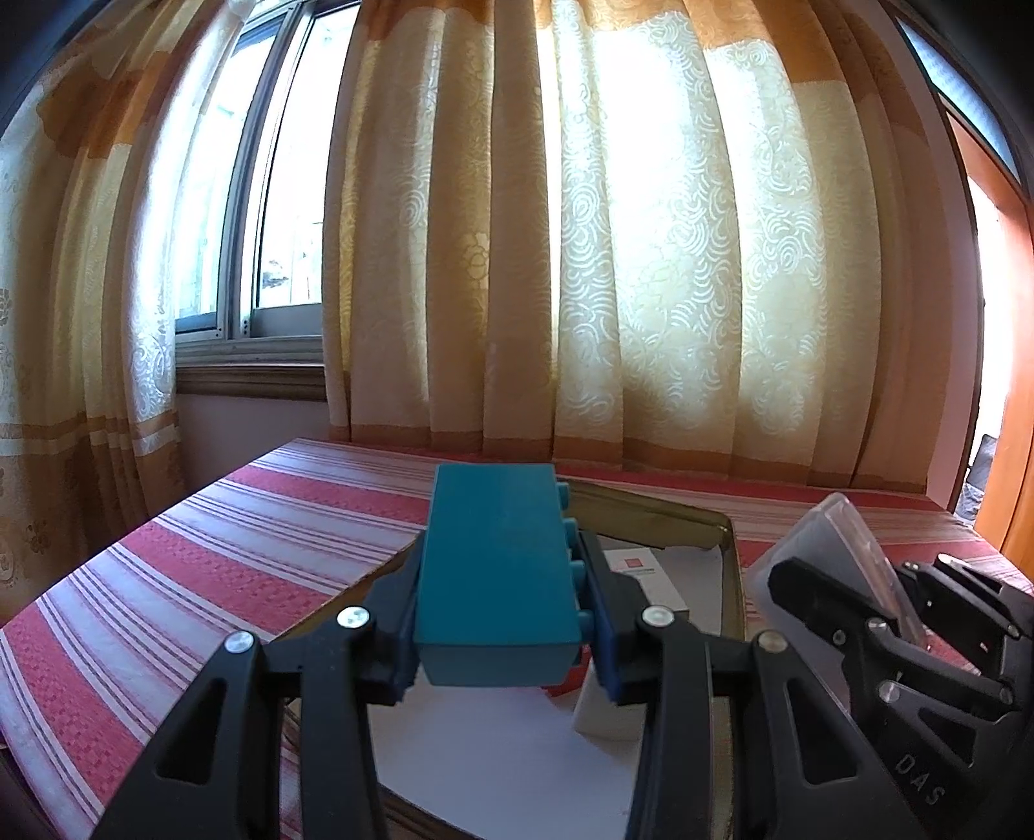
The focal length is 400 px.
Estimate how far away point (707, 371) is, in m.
0.445
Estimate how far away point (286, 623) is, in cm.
20.8
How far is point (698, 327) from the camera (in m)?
0.432
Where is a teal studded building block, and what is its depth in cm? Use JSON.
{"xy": [497, 610], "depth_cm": 8.4}
